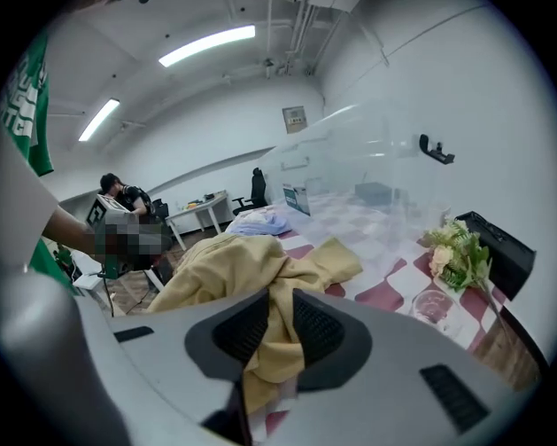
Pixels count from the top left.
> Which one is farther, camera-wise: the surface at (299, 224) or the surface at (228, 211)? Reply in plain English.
Measured from the camera, the farther of the surface at (299, 224) and the surface at (228, 211) is the surface at (228, 211).
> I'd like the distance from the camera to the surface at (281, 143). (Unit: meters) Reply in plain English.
Looking through the camera, the surface at (281, 143) is about 2.50 m away.
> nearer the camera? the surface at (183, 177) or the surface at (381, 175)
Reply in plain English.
In this photo, of the surface at (183, 177) and the surface at (381, 175), the one closer to the camera is the surface at (381, 175).
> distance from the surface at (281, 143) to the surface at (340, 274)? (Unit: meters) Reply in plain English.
In the real scene, the surface at (281, 143) and the surface at (340, 274) are separated by 2.85 m, point to point.
